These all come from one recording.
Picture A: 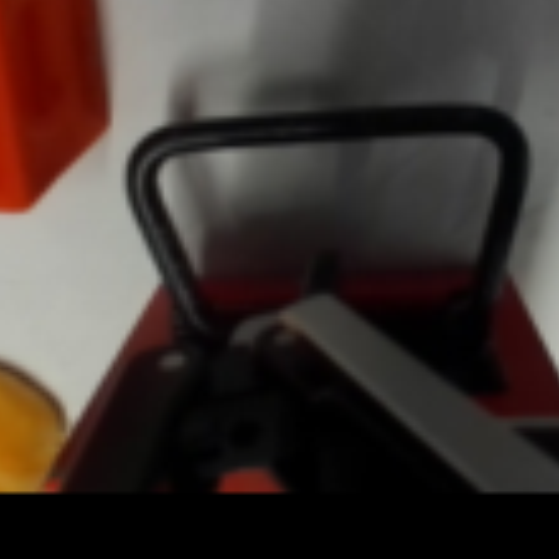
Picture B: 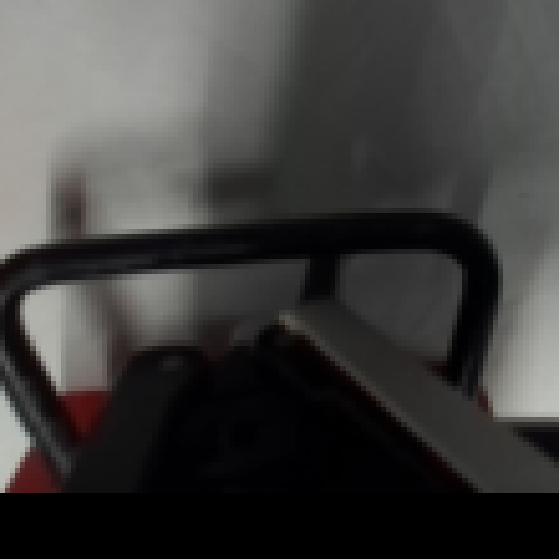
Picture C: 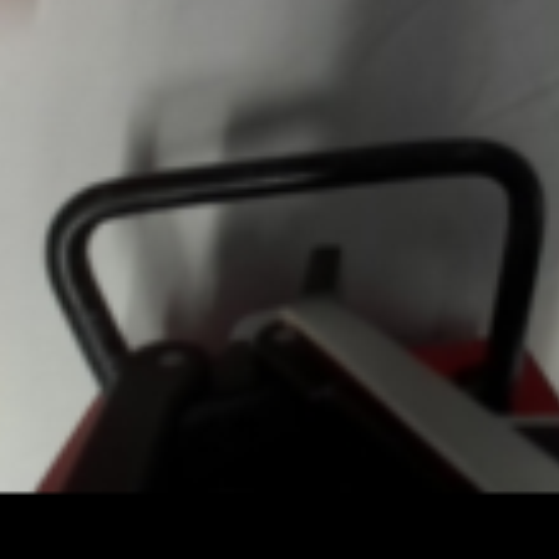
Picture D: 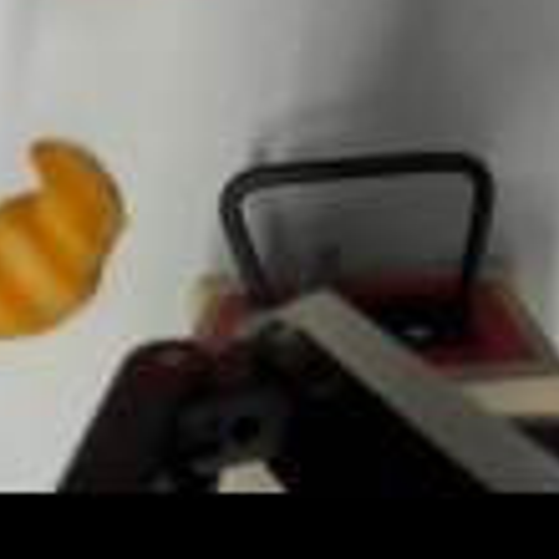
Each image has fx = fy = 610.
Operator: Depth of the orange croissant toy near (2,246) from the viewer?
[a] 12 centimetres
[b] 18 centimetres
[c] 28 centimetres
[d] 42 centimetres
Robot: c
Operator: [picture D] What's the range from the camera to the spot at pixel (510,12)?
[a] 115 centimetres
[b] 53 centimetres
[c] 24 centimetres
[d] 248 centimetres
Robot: c
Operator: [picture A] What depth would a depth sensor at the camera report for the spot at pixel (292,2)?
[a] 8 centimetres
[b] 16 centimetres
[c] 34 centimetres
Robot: b
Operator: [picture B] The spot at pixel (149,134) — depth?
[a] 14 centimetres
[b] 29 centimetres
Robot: a
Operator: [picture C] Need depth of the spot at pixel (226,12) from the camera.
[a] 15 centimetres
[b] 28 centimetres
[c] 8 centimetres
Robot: a
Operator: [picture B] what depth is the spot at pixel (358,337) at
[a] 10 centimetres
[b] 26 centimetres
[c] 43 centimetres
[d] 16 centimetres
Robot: a
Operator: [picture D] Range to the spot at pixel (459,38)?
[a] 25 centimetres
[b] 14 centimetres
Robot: a
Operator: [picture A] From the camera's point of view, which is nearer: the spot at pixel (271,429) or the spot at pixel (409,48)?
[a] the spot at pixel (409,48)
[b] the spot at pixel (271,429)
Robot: b
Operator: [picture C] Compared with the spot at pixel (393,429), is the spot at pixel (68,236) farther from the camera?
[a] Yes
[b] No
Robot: a
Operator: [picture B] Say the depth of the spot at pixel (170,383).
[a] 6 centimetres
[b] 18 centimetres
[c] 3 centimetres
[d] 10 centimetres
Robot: d
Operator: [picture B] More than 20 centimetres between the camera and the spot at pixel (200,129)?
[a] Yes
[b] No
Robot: b
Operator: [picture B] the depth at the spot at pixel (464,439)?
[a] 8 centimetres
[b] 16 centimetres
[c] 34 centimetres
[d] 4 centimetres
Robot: a
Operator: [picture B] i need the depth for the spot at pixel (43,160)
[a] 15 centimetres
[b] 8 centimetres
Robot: a
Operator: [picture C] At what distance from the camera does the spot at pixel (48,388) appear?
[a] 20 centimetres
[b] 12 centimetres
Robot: a
